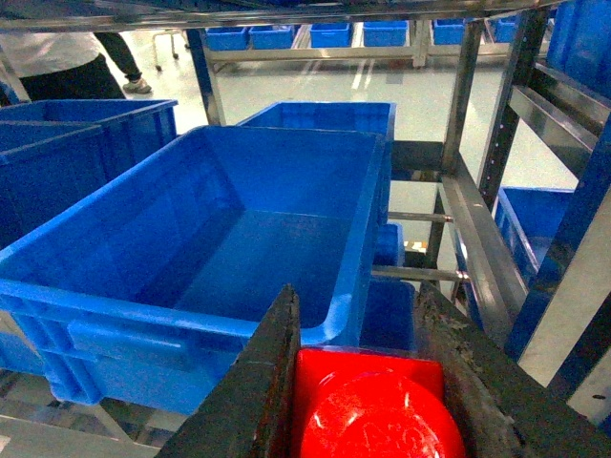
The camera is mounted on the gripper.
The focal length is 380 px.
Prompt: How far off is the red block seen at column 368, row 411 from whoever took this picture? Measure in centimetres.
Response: 6.5 centimetres

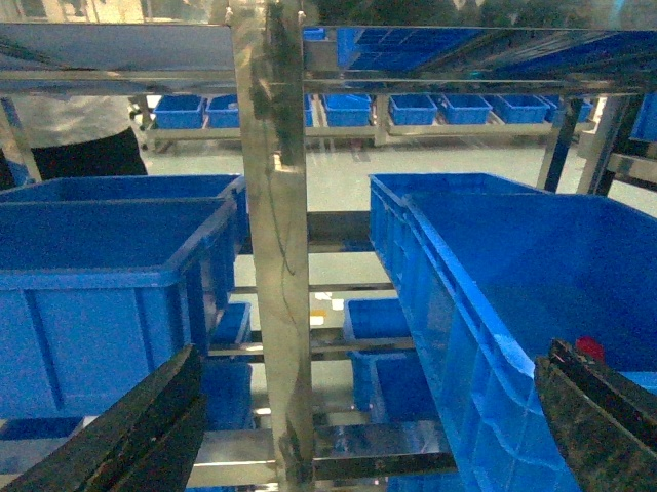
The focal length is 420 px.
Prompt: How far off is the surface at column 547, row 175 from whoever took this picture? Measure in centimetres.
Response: 106.7 centimetres

